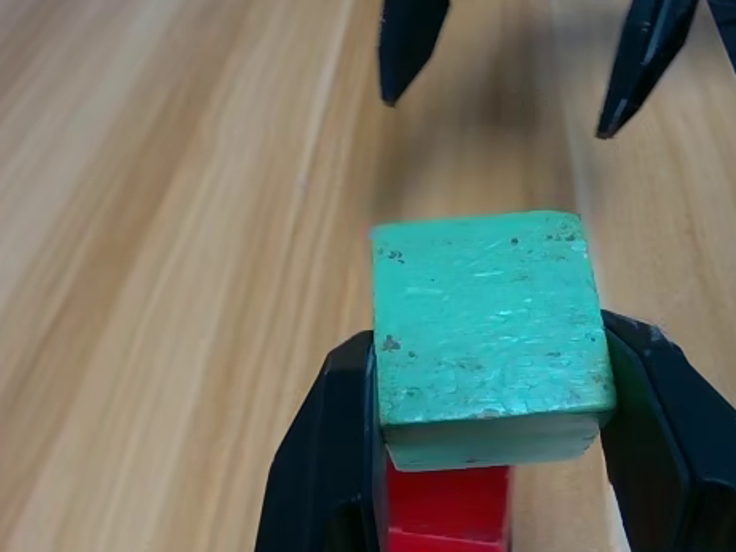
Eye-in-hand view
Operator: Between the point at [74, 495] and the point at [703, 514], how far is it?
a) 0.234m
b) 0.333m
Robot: a
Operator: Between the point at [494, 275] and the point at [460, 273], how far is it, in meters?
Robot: 0.006m.
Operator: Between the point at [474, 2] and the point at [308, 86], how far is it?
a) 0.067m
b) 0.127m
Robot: b
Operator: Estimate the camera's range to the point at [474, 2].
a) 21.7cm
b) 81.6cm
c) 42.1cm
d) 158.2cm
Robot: c
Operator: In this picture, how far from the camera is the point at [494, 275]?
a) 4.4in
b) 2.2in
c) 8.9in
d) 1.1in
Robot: a
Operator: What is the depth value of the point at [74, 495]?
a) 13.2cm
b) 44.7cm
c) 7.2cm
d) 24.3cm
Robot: d
